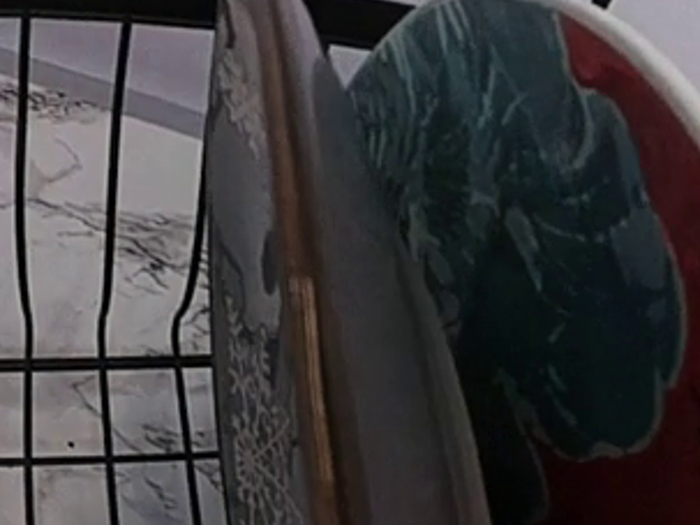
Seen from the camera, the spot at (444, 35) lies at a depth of 0.145 meters.
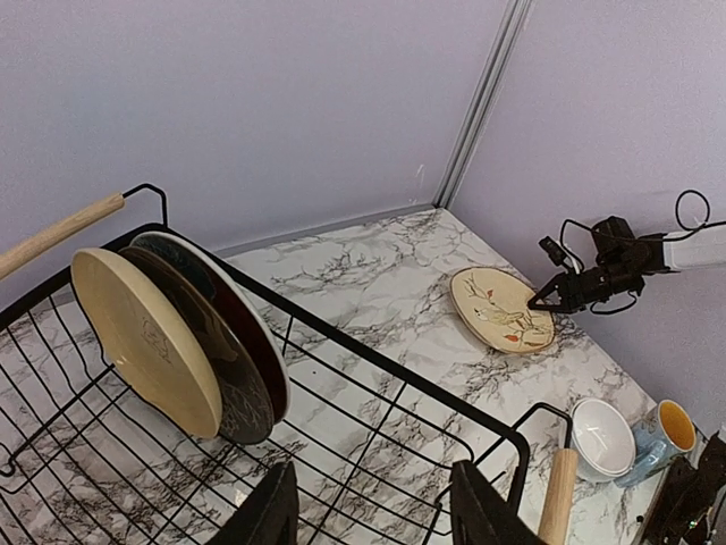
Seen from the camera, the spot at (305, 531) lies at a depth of 0.315 meters.
